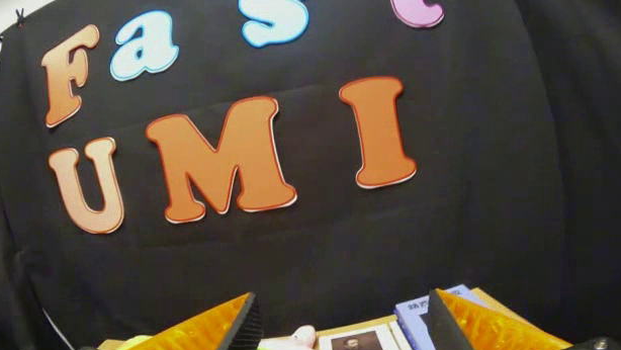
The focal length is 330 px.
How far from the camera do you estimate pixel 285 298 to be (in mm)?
847

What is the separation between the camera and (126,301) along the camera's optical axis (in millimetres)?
856

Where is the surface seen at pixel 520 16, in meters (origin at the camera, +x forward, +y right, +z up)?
(0.826, 0.692, 0.607)

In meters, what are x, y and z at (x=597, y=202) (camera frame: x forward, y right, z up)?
(0.671, 0.795, -0.104)

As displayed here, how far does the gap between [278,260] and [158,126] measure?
0.515m

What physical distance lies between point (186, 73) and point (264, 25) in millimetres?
259

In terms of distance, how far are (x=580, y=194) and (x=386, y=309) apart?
684 millimetres

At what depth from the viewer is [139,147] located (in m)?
0.828

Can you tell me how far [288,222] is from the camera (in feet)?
2.745

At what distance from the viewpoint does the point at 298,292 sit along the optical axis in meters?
0.846

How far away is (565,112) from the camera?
0.754 metres

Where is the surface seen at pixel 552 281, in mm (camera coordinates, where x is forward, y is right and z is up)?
(827, 782, -422)

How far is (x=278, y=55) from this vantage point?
817 millimetres

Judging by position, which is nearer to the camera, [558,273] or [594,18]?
[594,18]

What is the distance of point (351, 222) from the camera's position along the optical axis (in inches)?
32.97

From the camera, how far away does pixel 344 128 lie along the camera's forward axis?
82.4 cm

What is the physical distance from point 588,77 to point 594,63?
0.176 ft

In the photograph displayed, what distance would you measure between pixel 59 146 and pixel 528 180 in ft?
4.741

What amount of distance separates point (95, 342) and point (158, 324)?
0.369 meters
